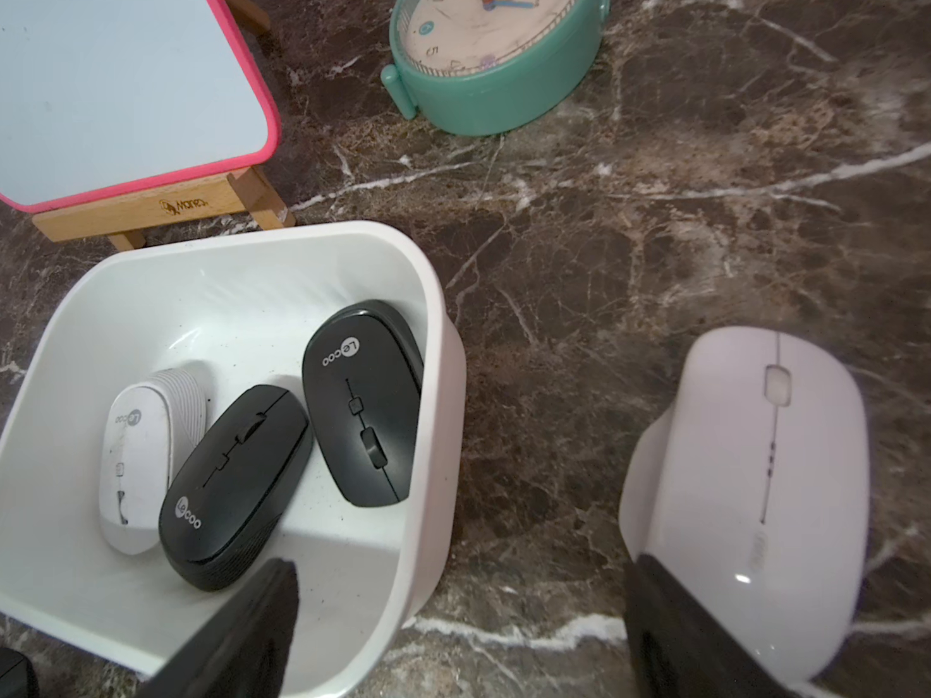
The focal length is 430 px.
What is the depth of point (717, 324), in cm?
18.2
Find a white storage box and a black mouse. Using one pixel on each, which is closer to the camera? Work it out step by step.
White storage box: at (219, 306), depth ≈ 26.8 cm
Black mouse: at (236, 480), depth ≈ 20.6 cm
Compare the depths: 20.6 < 26.8
Closer to the camera: black mouse
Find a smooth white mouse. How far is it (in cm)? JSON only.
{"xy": [746, 491], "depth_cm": 13.4}
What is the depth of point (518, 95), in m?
0.23
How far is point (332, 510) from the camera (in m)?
0.21
